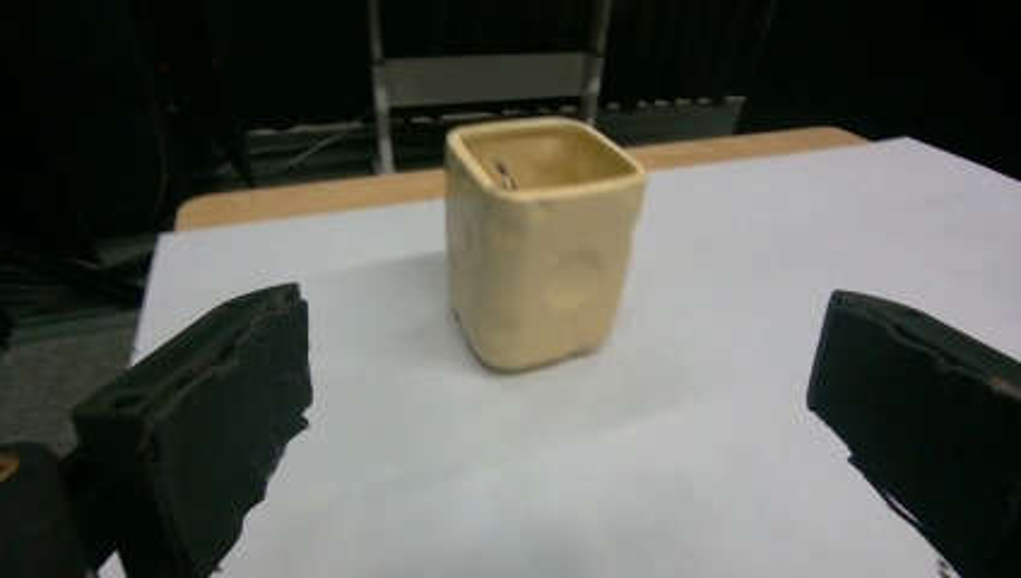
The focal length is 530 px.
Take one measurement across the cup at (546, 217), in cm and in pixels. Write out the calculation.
True size ≈ 13.5 cm
Endpoints: (546, 119), (546, 364)
Apparent size = 364 - 119 = 245 px
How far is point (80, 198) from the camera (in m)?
1.21
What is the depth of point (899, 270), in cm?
39.6
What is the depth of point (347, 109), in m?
2.11
